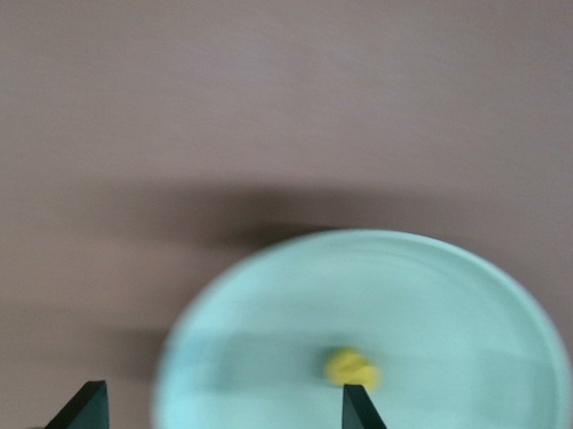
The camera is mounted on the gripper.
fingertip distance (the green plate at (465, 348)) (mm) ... 124
